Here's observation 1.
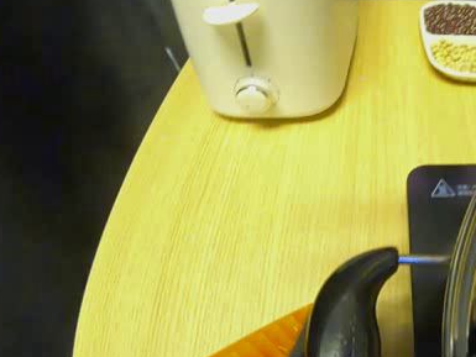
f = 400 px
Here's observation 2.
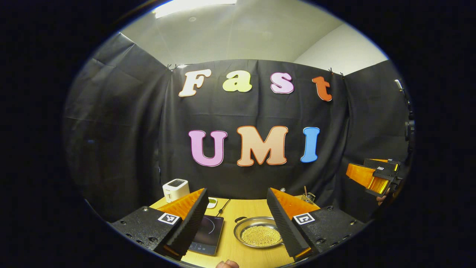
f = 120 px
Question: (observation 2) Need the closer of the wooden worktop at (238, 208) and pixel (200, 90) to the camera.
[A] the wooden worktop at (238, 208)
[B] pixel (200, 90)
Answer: A

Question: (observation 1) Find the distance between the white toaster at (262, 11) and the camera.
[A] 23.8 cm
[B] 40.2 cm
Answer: A

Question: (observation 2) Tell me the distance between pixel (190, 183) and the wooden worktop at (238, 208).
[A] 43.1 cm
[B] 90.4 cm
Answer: A

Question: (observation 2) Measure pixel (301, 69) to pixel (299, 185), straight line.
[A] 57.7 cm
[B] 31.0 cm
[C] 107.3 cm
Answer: C

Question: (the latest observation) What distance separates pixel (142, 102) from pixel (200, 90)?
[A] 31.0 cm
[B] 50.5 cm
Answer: B

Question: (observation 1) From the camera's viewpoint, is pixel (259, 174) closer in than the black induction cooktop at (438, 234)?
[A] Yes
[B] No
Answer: B

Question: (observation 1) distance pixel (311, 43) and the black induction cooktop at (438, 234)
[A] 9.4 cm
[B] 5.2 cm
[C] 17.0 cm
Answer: C

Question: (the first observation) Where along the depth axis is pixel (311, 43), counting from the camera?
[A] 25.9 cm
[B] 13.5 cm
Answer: A

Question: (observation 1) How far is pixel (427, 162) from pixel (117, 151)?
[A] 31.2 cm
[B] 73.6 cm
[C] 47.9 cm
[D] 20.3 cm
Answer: C

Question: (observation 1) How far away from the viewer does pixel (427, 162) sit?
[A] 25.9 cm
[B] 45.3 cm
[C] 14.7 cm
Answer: A

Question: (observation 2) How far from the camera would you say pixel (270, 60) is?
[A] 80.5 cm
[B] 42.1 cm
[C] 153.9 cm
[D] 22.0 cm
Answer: A

